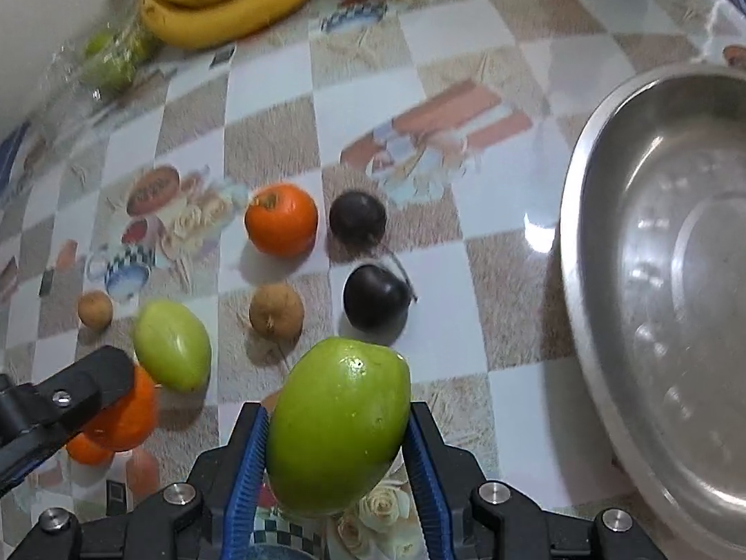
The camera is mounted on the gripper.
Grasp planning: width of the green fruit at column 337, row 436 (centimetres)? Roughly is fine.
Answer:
About 3 cm
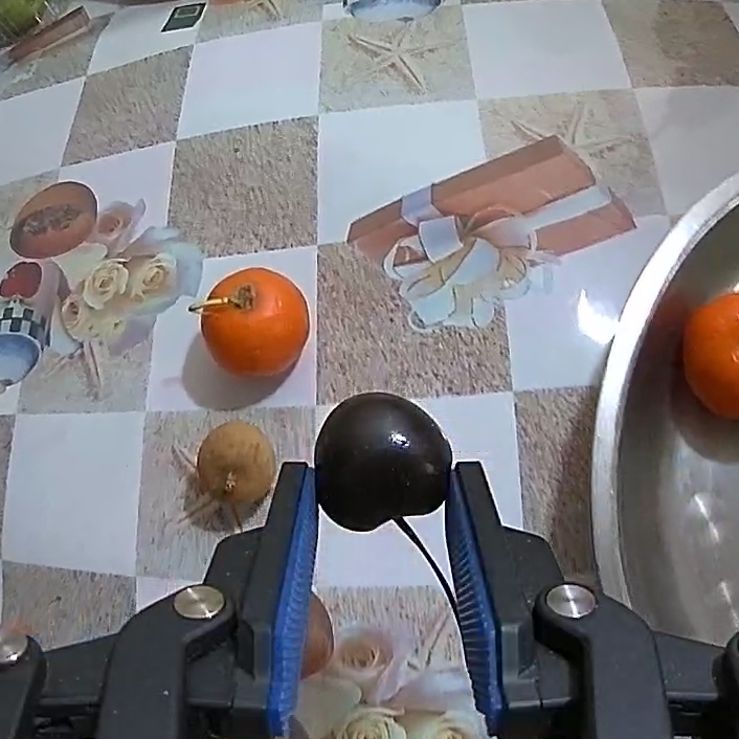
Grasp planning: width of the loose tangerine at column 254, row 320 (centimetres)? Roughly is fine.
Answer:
About 3 cm
